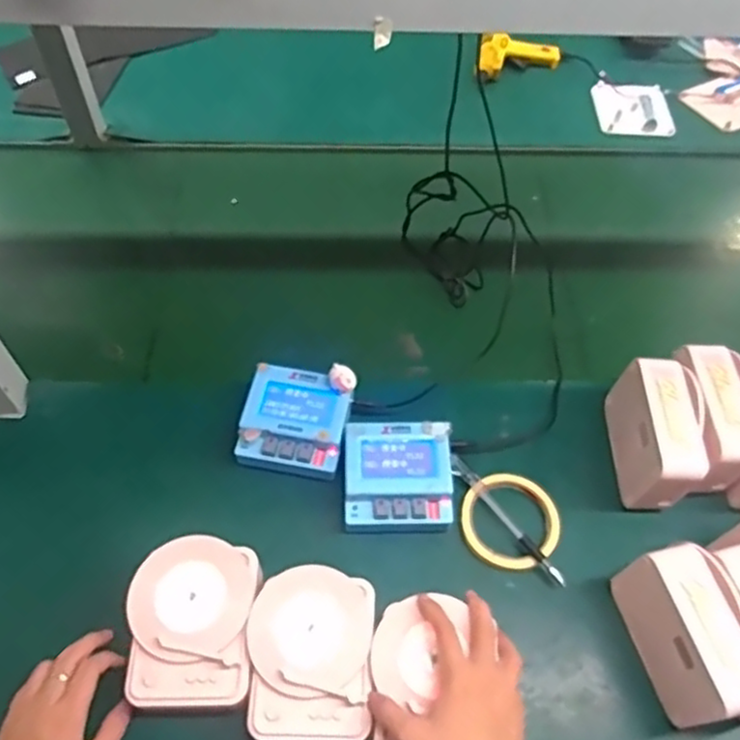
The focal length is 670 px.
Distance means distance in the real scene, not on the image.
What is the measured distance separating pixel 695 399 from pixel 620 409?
0.07m

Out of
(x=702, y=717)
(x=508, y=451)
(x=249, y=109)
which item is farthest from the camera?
(x=249, y=109)

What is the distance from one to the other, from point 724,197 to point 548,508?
58.4 cm

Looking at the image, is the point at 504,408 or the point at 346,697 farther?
the point at 504,408

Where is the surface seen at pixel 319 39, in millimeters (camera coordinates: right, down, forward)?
(-75, -487, 984)

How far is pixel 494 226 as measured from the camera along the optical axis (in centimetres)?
79.2

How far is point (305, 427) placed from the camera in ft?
2.14

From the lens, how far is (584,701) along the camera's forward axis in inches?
22.70

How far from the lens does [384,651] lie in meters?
0.54

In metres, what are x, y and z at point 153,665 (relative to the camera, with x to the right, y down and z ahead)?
(-0.173, 0.236, 0.534)

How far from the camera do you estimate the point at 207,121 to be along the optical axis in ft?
3.38

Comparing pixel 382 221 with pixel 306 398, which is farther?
pixel 382 221

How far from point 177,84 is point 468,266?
21.42 inches

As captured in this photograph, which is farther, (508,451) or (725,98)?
(725,98)

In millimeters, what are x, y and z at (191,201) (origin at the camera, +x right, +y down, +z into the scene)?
(-241, -228, 903)

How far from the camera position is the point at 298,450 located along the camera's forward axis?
25.82 inches

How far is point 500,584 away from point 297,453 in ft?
0.76

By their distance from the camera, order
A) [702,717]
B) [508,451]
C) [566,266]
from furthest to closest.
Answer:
1. [566,266]
2. [508,451]
3. [702,717]

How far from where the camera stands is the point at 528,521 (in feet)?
2.14

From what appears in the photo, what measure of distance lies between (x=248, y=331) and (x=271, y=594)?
37.6 centimetres

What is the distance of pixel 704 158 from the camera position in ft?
3.20

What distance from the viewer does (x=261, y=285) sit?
0.84 metres

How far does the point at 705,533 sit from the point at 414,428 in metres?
0.30
